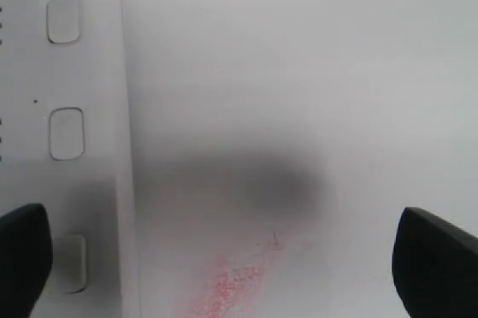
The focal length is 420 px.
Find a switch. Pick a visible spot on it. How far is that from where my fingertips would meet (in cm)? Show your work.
Where the fingertips would meet: pixel (222, 257), depth ≈ 12.0 cm
Switch: pixel (73, 264), depth ≈ 13.2 cm
Ahead = object depth - fingertip depth = 13.2 - 12.0 = 1.2 cm
Right of the fingertips ≈ -4.6 cm
Down from the fingertips ≈ 0.5 cm
Straight-line distance = √(ahead² + right² + down²) = √(1.2² + (-4.6)² + 0.5²) = 4.8 cm
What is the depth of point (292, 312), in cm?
15.4
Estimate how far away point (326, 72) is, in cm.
17.1
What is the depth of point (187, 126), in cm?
16.9
